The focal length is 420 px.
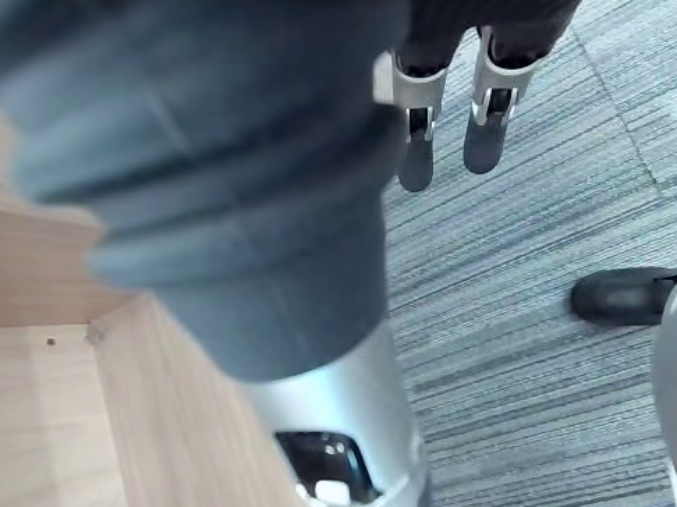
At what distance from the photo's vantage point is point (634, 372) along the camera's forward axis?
1.596 ft

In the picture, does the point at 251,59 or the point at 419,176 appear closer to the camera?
the point at 251,59

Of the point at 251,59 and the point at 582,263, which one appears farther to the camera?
the point at 582,263

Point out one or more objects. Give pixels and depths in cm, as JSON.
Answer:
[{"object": "carpet", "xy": [582, 110], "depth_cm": 54.3}]

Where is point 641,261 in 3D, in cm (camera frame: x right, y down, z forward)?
(36.0, 0.9, 49.6)

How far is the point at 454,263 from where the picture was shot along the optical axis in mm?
591

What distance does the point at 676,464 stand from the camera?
115 mm

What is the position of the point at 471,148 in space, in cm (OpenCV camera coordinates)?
(5.4, -4.3, 17.6)

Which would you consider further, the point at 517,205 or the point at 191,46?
the point at 517,205

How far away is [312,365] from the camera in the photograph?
64 mm

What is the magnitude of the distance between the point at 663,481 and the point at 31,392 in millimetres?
896

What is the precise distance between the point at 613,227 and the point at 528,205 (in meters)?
0.10

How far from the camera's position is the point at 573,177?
53.8 cm

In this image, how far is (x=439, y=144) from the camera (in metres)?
0.62

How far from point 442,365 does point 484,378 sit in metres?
0.06

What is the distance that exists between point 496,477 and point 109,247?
0.61 metres

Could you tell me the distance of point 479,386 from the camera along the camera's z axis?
1.835 feet

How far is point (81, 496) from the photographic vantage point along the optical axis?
2.195 ft
